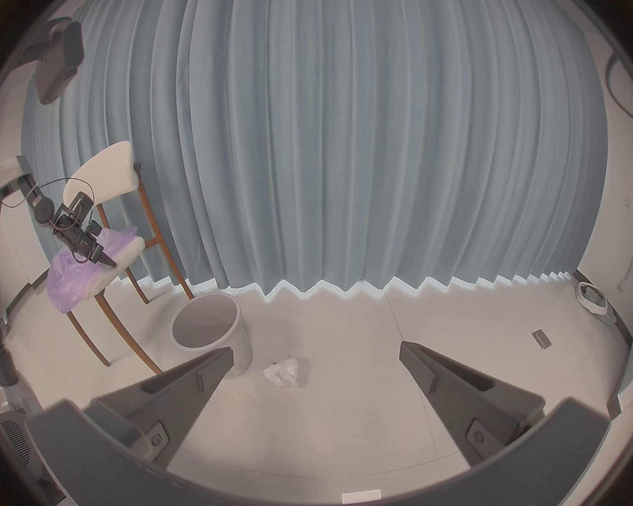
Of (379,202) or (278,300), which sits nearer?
(379,202)

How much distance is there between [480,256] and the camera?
0.739 metres

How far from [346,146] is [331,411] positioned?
840 millimetres

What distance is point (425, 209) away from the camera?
2.163 feet

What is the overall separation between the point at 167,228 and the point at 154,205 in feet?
0.412

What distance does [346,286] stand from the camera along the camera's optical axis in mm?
843

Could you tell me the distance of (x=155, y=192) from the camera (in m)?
0.619

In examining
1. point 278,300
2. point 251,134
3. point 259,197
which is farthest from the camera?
point 278,300

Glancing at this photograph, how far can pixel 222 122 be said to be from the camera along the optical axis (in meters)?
0.557

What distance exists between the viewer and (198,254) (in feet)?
2.754

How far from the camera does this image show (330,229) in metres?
0.760

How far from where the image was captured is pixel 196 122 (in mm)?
500

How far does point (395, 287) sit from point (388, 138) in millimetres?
671

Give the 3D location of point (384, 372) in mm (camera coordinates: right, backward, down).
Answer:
(229, -520, 402)

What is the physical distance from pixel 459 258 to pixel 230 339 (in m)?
1.006

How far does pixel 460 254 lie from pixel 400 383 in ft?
2.120

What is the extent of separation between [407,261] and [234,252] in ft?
2.668

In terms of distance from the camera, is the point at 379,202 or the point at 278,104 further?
the point at 379,202

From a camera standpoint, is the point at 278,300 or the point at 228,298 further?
the point at 278,300

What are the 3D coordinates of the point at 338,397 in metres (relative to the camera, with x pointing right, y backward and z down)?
(0.067, -0.463, 0.444)

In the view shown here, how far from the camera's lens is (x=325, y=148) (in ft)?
2.008

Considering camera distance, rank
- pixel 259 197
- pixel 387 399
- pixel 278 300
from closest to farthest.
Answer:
1. pixel 387 399
2. pixel 259 197
3. pixel 278 300

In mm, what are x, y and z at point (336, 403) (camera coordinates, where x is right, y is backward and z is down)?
(61, -447, 455)
